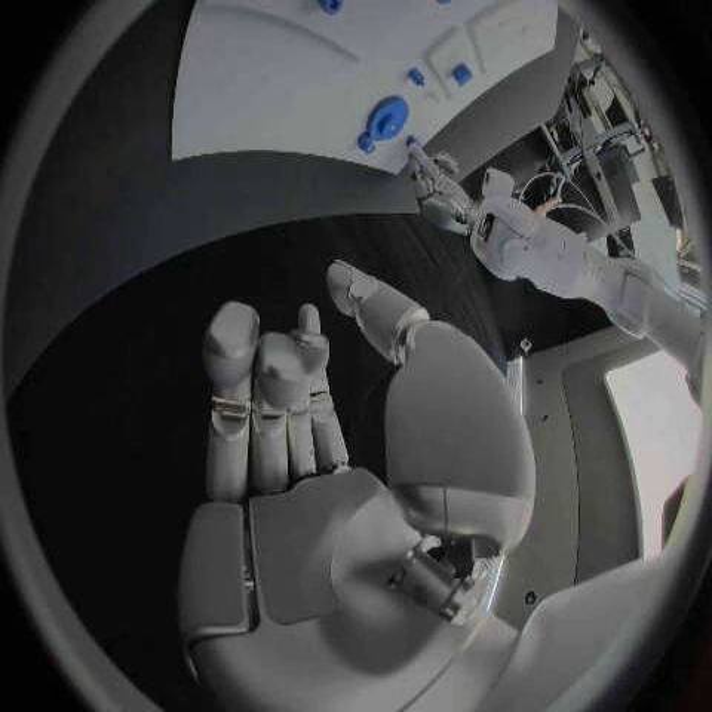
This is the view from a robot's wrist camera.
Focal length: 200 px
The spot at <275, 186> vs the spot at <252, 171>: how much deeper into the scene is the first? (Unit: inches) Leave out the unit.
Answer:
1.8
Depth of the spot at <433, 146> from the viewer? (Unit: inches) Leave out the unit.
Answer:
12.2
The spot at <383, 135> is how far from the camera? (Unit: inches) Leave out the unit.
Answer:
8.0
Along the viewing direction, how far away is the spot at <343, 144>? (Unit: inches) Leave out the unit.
Answer:
8.4
